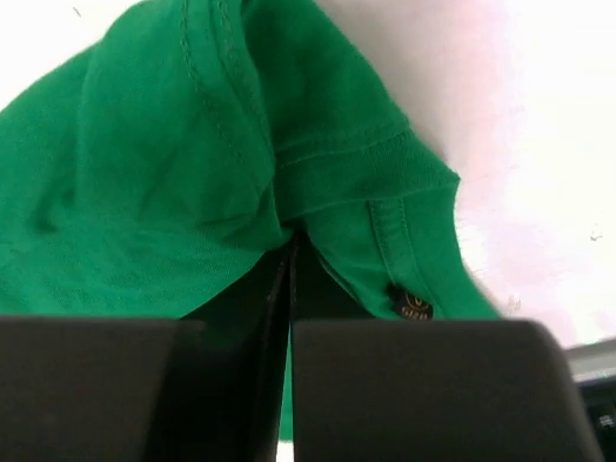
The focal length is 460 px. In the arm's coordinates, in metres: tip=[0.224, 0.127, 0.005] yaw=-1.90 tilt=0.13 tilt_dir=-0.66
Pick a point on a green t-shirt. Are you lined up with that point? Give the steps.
Green t-shirt: at (219, 133)
Where the gripper would land: (292, 238)
Offset right in the picture ≈ -0.015 m
Offset up in the picture ≈ 0.052 m
Picture right, in the arm's axes = (cos(yaw), sin(yaw)) = (cos(-1.90), sin(-1.90)) = (-0.323, -0.946)
Picture up, in the arm's axes = (-sin(yaw), cos(yaw)) = (0.946, -0.323)
Move = offset right · picture right + offset up · picture up = -0.015 · (-0.323, -0.946) + 0.052 · (0.946, -0.323) = (0.054, -0.003) m
New position = tip + move = (0.224, 0.127) + (0.054, -0.003) = (0.278, 0.124) m
Length of the move = √(0.054² + (-0.003)²) = 0.054 m
Lined up (within 0.02 m)? 0.054 ≥ 0.02, so no
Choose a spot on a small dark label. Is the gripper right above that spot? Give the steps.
Small dark label: at (412, 307)
Where the gripper would land: (292, 238)
Offset right in the picture ≈ 0.041 m
Offset up in the picture ≈ -0.027 m
Picture right, in the arm's axes = (cos(yaw), sin(yaw)) = (cos(-1.90), sin(-1.90)) = (-0.323, -0.946)
Picture up, in the arm's axes = (-sin(yaw), cos(yaw)) = (0.946, -0.323)
Move = offset right · picture right + offset up · picture up = 0.041 · (-0.323, -0.946) + (-0.027) · (0.946, -0.323) = (-0.039, -0.030) m
New position = tip + move = (0.224, 0.127) + (-0.039, -0.030) = (0.185, 0.097) m
Length of the move = √((-0.039)² + (-0.030)²) = 0.049 m
Lined up (within 0.02 m)? 0.049 ≥ 0.02, so no
